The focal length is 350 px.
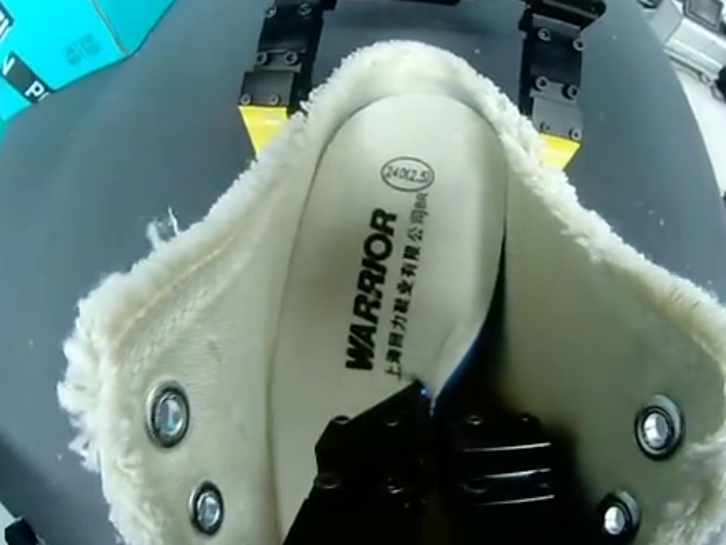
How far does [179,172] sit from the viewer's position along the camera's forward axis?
6.07 inches

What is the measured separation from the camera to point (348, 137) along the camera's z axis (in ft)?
0.346

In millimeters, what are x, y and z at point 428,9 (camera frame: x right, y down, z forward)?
(32, -161, 169)

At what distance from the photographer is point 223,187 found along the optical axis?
149 mm

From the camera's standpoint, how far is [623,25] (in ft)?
0.539

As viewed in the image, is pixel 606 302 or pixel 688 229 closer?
pixel 606 302

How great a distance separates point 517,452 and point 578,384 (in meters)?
0.021

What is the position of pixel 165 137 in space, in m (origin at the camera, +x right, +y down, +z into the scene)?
(-0.111, -0.070, 0.161)

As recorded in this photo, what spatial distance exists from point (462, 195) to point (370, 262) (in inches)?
1.35

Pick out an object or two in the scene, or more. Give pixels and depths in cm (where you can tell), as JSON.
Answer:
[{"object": "cream insole", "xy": [390, 285], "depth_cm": 10.7}, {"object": "fleece-lined shoe", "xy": [140, 354]}]

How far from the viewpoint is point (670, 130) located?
0.140 metres

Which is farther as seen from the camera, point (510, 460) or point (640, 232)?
point (640, 232)

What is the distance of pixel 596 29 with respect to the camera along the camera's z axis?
16.2 cm

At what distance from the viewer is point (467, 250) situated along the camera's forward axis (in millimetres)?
103

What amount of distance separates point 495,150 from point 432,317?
0.054 metres

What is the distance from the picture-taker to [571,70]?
96 mm

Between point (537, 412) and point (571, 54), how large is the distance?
12.5 centimetres

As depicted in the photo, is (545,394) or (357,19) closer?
(545,394)
